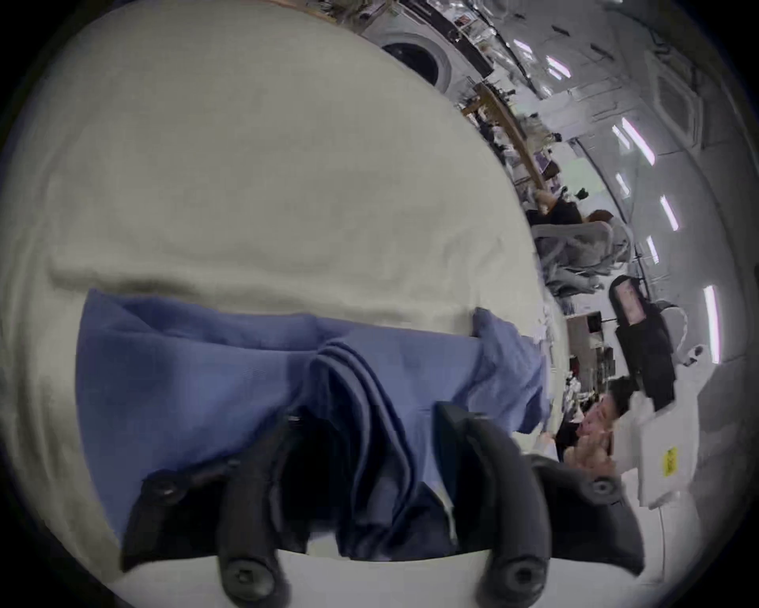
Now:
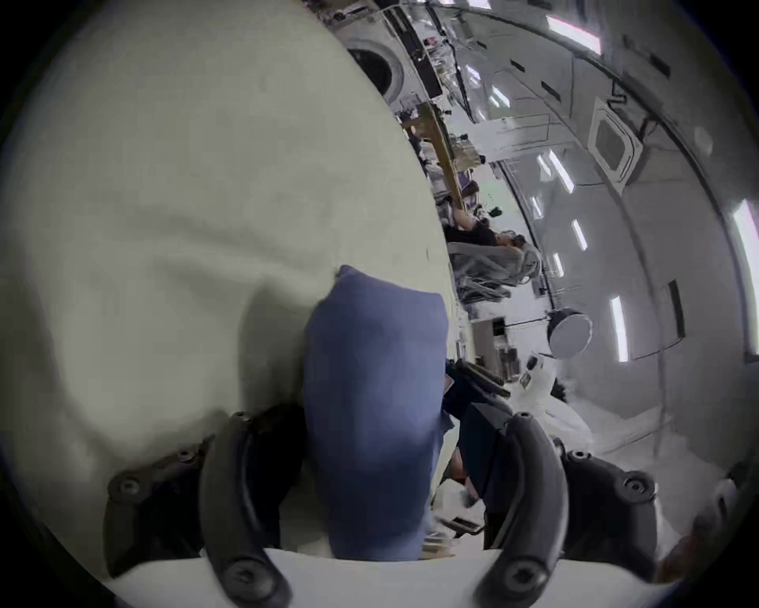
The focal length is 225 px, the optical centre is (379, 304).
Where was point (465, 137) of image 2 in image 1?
[535, 115]
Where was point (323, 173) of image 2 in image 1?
[344, 170]
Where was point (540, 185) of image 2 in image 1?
[621, 159]
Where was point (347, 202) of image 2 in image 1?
[378, 194]
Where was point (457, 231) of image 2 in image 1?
[542, 214]
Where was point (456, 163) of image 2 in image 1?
[530, 143]
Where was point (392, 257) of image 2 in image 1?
[447, 247]
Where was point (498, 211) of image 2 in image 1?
[585, 193]
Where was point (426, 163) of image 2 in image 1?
[502, 149]
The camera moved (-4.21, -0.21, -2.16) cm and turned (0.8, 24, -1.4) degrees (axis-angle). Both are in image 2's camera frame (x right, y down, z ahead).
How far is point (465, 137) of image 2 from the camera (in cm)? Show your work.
Match in image 1: (535, 115)
Lens distortion: too large to triangulate
Estimated depth: about 398.5 cm
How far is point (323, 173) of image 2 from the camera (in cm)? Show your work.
Match in image 1: (344, 170)
Lens distortion: too large to triangulate
Estimated depth: about 15.4 cm
